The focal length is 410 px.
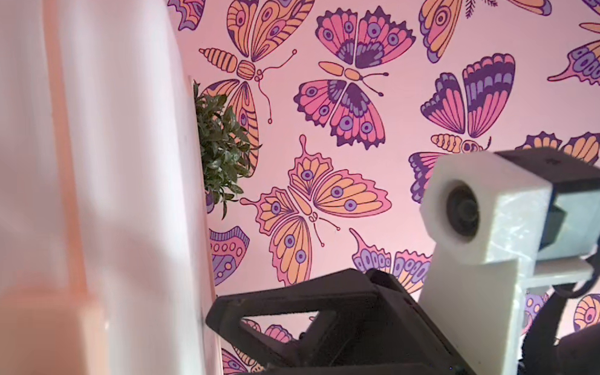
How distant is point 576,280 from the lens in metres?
0.176

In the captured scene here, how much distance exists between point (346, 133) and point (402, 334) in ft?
1.978

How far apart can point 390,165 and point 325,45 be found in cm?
23.0

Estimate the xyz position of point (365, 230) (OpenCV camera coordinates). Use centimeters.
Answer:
(10.6, 7.2, 78.2)

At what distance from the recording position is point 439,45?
0.804 metres

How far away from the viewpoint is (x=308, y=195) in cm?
76.2

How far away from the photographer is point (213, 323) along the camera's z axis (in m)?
0.177

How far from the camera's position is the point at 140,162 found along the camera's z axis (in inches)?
3.84

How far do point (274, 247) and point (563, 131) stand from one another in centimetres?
52.4

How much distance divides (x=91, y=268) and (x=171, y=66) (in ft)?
0.185

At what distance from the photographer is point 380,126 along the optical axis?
0.786 meters

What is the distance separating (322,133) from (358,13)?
0.208m

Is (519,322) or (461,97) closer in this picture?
(519,322)

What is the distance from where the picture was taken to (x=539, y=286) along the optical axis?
6.77 inches

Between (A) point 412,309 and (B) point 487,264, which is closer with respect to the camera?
(B) point 487,264

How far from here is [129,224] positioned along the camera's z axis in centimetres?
9.6

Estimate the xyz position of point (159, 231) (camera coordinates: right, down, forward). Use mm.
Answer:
(-37, 11, 100)

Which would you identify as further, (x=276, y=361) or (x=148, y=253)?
(x=276, y=361)

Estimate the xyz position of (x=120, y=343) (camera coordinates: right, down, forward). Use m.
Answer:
(-0.045, 0.037, 0.094)

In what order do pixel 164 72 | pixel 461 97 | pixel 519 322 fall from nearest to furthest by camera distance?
pixel 164 72, pixel 519 322, pixel 461 97

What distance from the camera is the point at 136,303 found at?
9.6 centimetres

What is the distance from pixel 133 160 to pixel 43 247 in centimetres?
3.1

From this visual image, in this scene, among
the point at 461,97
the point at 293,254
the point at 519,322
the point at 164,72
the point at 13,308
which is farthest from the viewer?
the point at 461,97
